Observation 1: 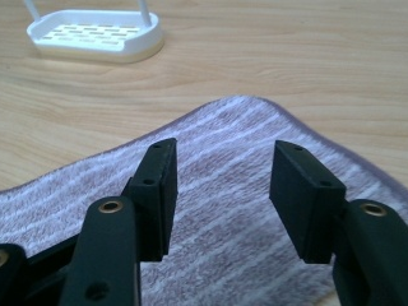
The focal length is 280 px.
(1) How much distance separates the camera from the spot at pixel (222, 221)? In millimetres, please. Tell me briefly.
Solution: Approximately 155 mm.
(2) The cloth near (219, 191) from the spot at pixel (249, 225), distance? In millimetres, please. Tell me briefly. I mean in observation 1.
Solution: roughly 27 mm
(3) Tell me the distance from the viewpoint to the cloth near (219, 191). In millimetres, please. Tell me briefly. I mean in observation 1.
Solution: 167 mm or so.
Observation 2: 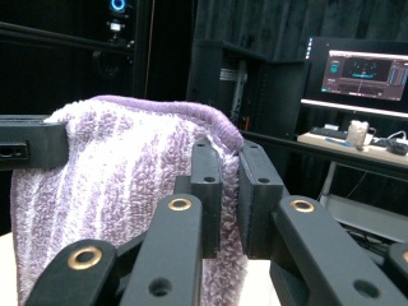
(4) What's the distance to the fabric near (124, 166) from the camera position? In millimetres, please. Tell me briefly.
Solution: About 131 mm.
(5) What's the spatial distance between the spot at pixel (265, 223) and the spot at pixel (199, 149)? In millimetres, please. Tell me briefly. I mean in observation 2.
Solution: Straight line: 35 mm.
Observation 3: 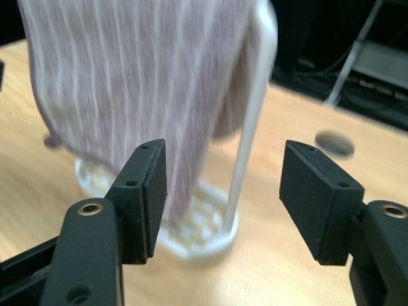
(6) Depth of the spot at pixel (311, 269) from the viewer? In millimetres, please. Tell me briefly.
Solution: I'd say 231 mm.
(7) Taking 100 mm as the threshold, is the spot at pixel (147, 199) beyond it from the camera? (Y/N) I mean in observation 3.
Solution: N
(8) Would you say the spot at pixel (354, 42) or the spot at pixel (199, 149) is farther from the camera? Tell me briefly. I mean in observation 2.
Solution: The spot at pixel (354, 42) is farther.
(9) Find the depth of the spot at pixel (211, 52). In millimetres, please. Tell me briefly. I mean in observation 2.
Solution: Estimated at 1591 mm.
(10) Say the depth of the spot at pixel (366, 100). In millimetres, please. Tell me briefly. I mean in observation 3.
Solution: The depth is 1691 mm.
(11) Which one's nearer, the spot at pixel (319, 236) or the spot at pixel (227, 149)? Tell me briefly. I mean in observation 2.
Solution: It looks like the spot at pixel (319, 236) is nearer.
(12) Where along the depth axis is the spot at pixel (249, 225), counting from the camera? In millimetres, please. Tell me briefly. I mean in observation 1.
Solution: About 151 mm.
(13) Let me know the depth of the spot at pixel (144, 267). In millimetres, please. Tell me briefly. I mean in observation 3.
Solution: 222 mm or so.
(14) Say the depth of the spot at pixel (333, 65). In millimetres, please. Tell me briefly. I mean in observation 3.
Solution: It's about 1786 mm away.
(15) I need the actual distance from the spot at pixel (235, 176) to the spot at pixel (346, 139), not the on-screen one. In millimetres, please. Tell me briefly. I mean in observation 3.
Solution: Around 250 mm, point to point.
